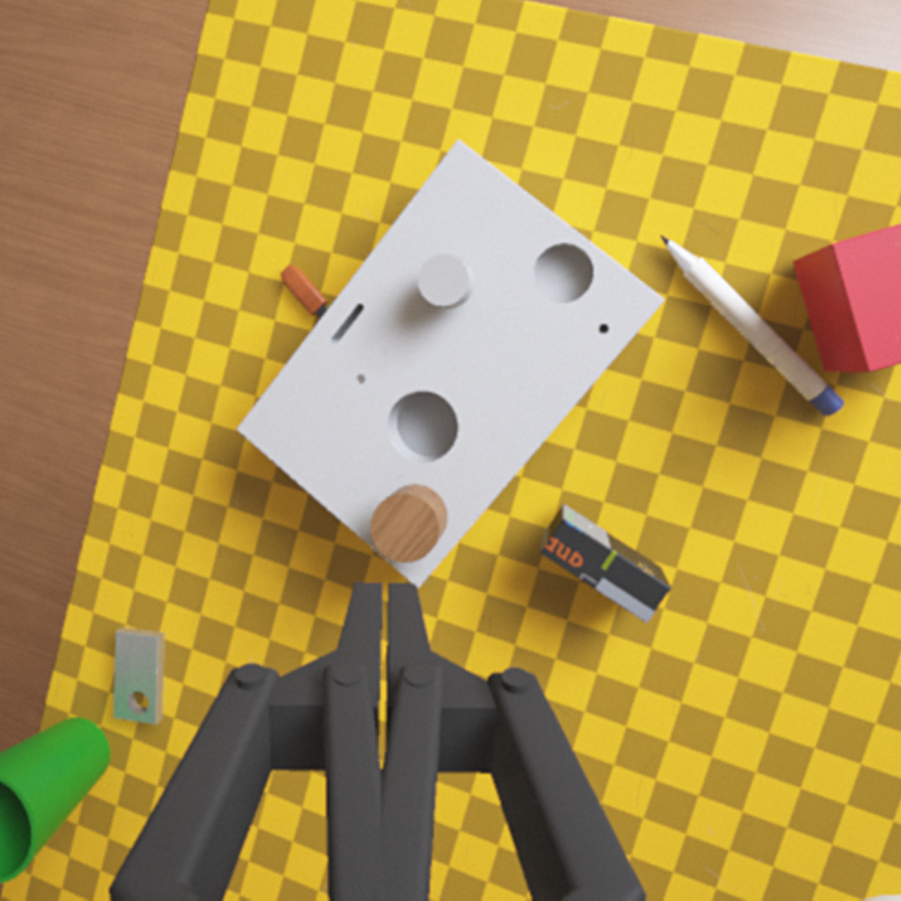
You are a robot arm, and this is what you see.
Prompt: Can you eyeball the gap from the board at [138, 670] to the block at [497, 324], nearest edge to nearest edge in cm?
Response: Roughly 16.1 cm

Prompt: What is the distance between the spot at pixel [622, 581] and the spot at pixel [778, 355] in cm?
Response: Roughly 15.2 cm

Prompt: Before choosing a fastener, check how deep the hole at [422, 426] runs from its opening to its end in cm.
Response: Roughly 2.6 cm

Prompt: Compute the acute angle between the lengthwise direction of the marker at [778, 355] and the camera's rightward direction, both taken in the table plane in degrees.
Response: Roughly 47°

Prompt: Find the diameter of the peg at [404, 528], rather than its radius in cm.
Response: Roughly 3.6 cm

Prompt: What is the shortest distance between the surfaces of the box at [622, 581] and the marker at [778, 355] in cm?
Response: Roughly 12.4 cm

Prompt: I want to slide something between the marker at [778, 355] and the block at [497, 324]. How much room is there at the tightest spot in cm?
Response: Roughly 2.4 cm

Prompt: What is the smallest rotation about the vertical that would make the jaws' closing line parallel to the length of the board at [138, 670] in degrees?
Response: Roughly 88°

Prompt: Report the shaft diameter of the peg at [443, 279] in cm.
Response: Roughly 2.7 cm

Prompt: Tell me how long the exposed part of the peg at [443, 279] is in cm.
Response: Roughly 2.3 cm

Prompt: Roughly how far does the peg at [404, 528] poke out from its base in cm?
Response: Roughly 3.2 cm

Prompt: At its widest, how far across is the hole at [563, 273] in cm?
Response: Roughly 3.2 cm

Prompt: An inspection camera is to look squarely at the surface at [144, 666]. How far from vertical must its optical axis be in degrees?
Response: Roughly 0°

